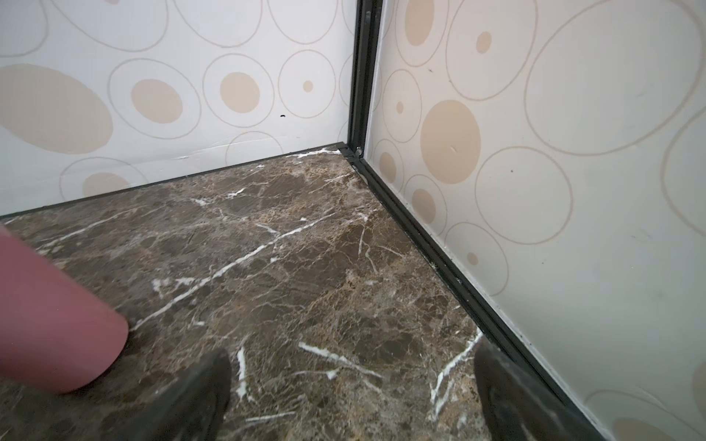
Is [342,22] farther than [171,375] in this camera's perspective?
Yes

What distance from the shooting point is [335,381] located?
0.225 meters

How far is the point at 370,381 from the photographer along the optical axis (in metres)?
0.227

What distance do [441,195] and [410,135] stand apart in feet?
0.350

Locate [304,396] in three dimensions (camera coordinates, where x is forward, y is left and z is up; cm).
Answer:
(21.6, 4.1, -14.5)

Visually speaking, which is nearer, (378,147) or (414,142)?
(414,142)

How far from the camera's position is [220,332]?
24.5 cm

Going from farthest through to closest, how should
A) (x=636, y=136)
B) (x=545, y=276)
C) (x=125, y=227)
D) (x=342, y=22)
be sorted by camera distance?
1. (x=342, y=22)
2. (x=125, y=227)
3. (x=545, y=276)
4. (x=636, y=136)

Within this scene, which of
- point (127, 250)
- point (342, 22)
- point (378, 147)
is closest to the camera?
point (127, 250)

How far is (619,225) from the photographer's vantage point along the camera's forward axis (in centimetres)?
20.1

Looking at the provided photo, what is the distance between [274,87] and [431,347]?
1.358 ft

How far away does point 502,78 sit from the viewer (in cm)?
25.3

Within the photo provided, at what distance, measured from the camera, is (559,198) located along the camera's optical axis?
9.28 inches

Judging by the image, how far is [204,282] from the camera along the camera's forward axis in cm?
27.7

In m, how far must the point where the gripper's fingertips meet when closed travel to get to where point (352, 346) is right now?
0.166

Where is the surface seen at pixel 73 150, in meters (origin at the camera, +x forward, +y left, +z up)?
(0.338, 0.383, 0.089)

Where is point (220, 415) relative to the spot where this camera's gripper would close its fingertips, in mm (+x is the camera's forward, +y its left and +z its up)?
(-2, 50, -19)

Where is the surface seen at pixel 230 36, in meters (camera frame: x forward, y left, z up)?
(0.338, 0.166, 0.234)

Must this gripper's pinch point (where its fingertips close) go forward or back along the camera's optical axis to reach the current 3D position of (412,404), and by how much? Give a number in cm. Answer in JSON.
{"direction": "forward", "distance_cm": 12.4}

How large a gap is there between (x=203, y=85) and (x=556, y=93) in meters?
0.430

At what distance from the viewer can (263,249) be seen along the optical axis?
31.3 cm

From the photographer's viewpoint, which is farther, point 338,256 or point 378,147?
point 378,147

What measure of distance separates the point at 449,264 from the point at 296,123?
0.353 meters

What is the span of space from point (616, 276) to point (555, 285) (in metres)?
0.054

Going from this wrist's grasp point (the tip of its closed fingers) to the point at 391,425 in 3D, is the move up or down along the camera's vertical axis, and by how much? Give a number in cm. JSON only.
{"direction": "down", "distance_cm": 11.2}

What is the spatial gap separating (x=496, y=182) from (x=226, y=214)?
0.354 meters

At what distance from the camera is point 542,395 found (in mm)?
61
